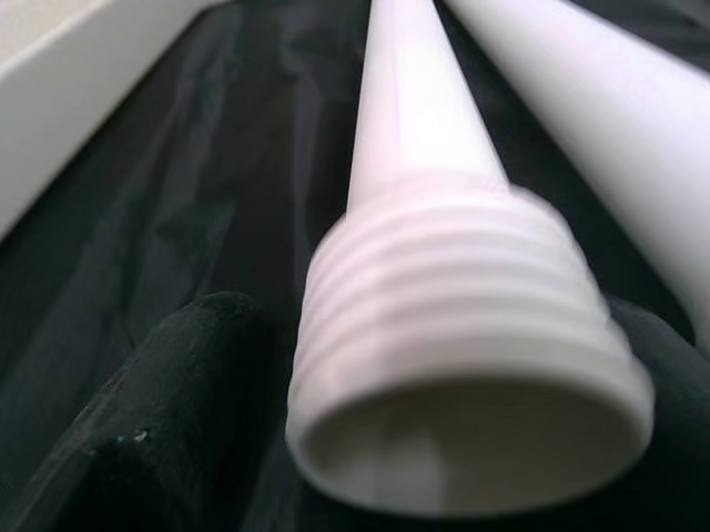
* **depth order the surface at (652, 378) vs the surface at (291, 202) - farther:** the surface at (291, 202)
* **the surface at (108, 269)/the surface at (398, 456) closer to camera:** the surface at (398, 456)
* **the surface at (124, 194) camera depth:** 13.9 cm
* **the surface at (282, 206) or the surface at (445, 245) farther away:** the surface at (282, 206)
